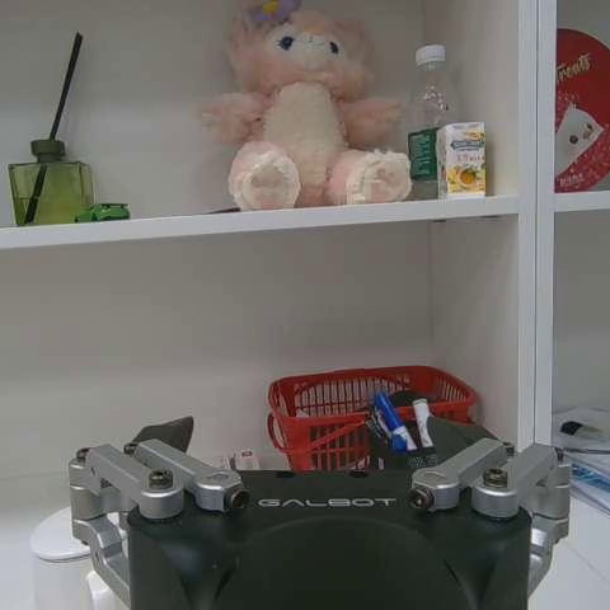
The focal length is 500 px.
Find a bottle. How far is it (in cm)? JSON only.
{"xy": [431, 108], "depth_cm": 56.8}
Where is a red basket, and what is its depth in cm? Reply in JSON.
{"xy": [338, 444], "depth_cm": 57.7}
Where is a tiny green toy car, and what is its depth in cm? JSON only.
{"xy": [112, 210], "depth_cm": 53.0}
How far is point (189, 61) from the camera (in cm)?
66.4
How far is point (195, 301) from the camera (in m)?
0.714
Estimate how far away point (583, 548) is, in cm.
48.7
